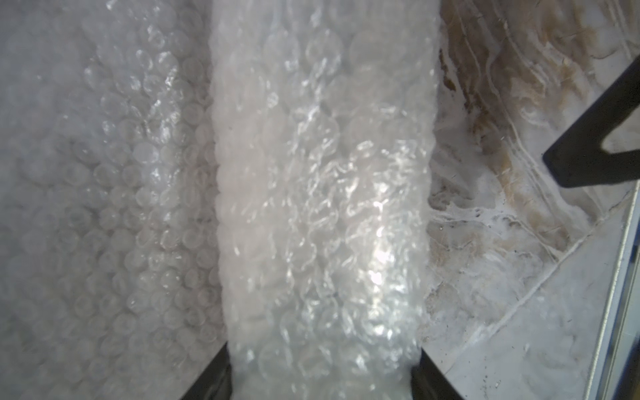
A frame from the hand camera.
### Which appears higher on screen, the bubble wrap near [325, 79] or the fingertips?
the bubble wrap near [325, 79]

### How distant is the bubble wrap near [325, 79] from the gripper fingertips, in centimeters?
8.9

